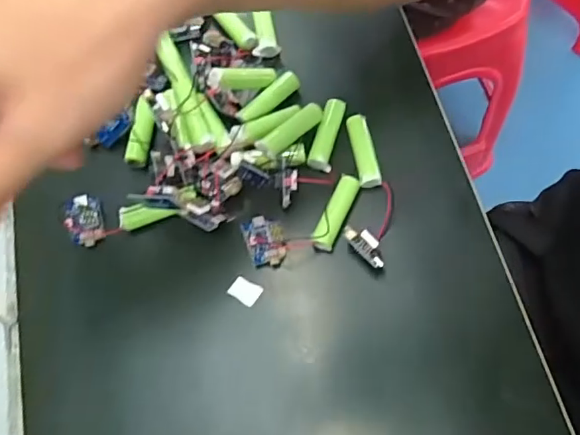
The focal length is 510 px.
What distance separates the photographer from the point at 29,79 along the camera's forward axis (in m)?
0.173

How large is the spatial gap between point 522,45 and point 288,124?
0.638m

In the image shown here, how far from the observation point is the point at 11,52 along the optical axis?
168 mm

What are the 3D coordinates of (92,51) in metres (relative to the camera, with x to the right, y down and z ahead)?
(-0.066, -0.056, 0.177)

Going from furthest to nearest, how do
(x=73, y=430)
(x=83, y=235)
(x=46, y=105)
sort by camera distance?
1. (x=73, y=430)
2. (x=83, y=235)
3. (x=46, y=105)

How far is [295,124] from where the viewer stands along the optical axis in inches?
13.46

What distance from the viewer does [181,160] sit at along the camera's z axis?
33.1 centimetres

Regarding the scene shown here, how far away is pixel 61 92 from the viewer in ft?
0.585

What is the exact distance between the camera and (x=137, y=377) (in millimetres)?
456

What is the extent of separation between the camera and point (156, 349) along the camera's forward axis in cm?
47.0

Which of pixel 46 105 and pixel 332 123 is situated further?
pixel 332 123

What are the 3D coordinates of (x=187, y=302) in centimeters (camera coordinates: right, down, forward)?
(-9.4, 7.9, 48.6)

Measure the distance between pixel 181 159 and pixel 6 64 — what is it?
164 mm

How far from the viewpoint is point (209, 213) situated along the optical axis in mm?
323

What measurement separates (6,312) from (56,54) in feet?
0.728

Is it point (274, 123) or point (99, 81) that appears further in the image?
point (274, 123)

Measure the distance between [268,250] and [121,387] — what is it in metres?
0.214

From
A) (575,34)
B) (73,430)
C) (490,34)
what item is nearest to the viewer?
(73,430)

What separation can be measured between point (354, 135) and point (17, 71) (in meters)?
0.225

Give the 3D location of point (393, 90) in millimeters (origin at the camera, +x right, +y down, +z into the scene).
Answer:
(86, -106, 416)

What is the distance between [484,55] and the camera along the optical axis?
78.3 centimetres

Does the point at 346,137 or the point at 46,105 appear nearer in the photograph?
the point at 46,105
